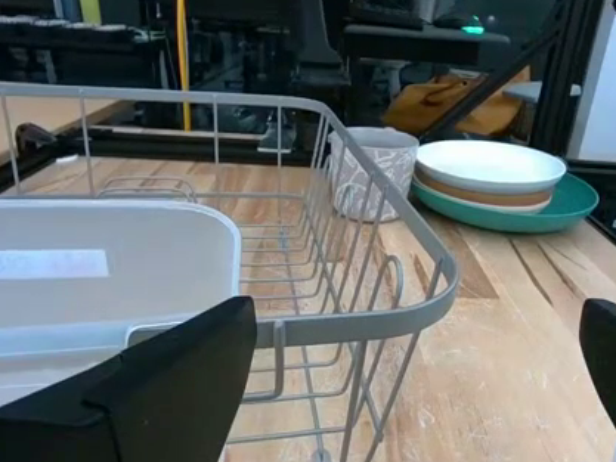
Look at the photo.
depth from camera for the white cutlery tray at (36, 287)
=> 160 millimeters
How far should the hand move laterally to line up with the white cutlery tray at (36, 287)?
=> Left by 122 millimeters
